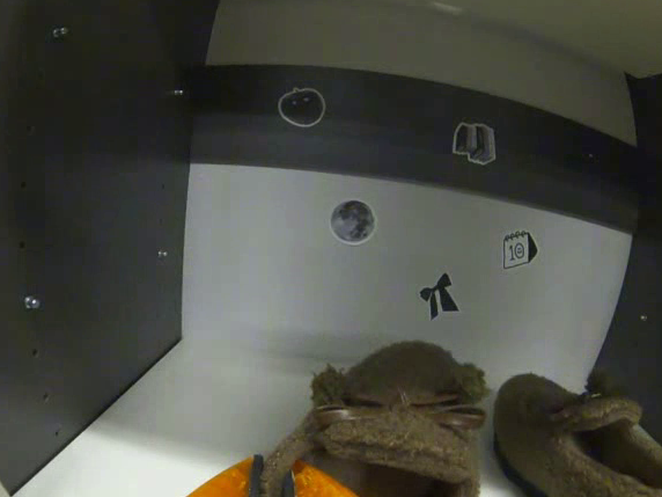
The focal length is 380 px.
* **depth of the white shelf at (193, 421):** 21.7 centimetres
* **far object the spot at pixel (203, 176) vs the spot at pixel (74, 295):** the spot at pixel (203, 176)
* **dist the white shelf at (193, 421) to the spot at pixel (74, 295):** 12.8 centimetres
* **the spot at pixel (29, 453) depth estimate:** 11.6 centimetres
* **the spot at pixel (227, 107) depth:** 31.1 centimetres
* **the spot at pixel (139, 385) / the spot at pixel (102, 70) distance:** 26.5 centimetres
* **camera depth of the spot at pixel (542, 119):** 31.5 centimetres
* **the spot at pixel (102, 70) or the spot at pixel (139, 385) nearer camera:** the spot at pixel (102, 70)
